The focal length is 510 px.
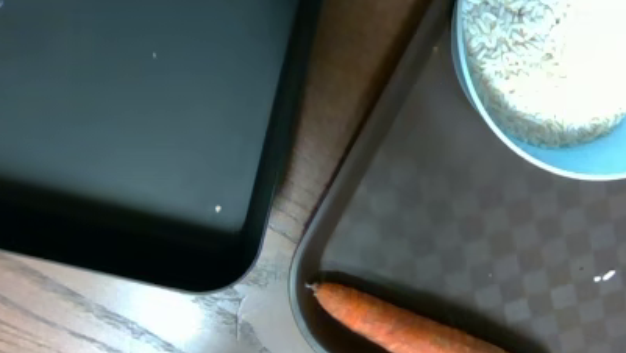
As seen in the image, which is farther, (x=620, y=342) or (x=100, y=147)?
(x=620, y=342)

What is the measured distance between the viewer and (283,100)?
0.755ft

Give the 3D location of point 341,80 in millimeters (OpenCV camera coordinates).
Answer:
(13, -43, 233)

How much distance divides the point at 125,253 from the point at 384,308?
12.1 cm

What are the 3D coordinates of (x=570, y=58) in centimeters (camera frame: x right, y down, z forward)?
(10.9, -5.0, 21.6)

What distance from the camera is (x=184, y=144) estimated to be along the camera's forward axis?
0.756 ft

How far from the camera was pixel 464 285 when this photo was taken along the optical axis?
24.6cm

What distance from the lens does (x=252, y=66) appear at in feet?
0.744

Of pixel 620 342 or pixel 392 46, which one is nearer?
pixel 392 46

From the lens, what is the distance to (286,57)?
22.8 cm

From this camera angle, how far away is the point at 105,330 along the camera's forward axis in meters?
0.245

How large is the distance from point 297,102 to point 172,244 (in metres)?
0.087

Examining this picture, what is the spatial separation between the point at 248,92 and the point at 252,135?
0.018 m

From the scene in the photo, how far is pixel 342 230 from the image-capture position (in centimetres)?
24.0

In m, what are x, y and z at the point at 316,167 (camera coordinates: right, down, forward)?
(0.001, -0.004, 0.238)

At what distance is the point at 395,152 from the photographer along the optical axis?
0.773 ft

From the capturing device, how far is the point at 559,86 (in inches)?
8.49

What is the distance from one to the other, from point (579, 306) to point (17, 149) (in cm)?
28.0

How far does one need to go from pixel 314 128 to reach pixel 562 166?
10.6 cm

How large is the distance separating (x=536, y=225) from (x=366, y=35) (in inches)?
4.80

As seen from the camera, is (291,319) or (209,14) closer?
(209,14)
